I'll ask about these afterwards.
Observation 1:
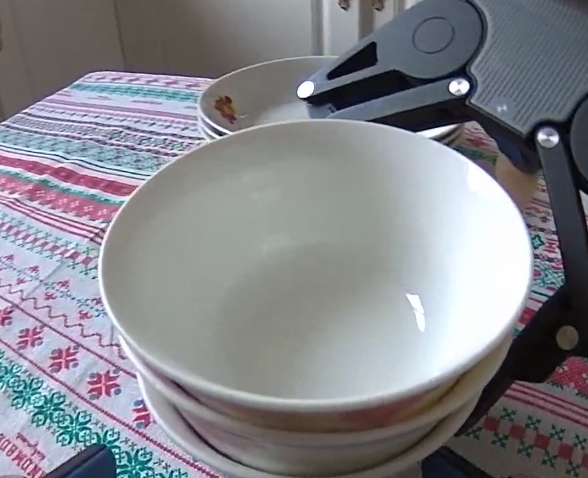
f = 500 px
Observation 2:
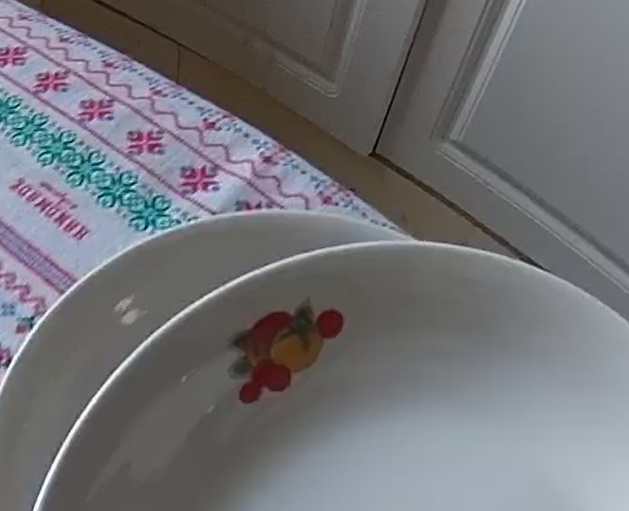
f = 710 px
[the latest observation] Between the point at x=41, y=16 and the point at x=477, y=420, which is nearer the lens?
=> The point at x=477, y=420 is closest.
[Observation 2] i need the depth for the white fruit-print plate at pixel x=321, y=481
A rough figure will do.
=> It's 16 cm away.
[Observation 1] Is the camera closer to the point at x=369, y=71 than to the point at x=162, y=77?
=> yes
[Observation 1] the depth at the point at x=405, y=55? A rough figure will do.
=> Approximately 19 cm.
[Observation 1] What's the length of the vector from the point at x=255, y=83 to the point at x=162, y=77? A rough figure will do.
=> Close to 19 cm.
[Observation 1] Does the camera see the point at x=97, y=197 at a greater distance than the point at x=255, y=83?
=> no
